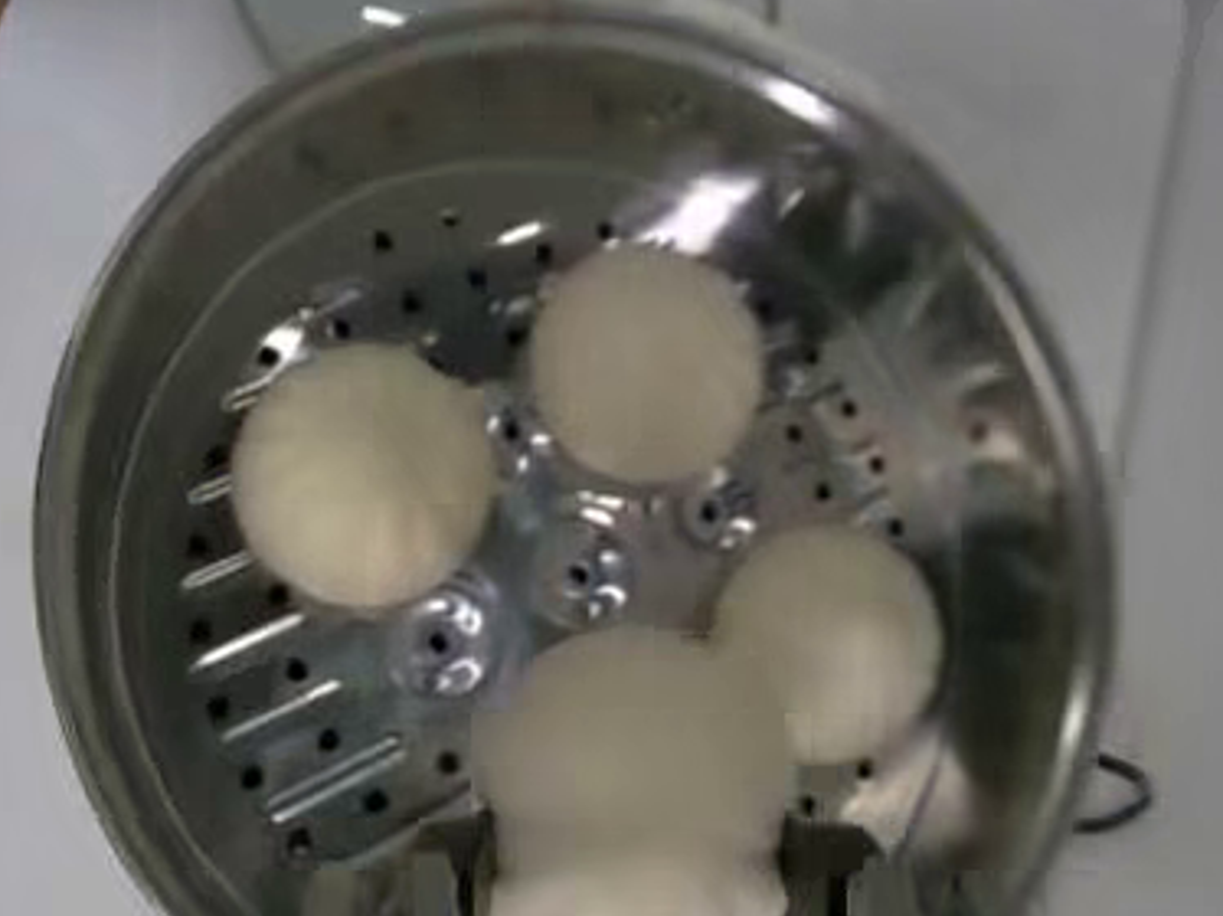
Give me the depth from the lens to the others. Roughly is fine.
Approximately 29cm

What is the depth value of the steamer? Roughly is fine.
Approximately 28cm

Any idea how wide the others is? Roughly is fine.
Approximately 7cm

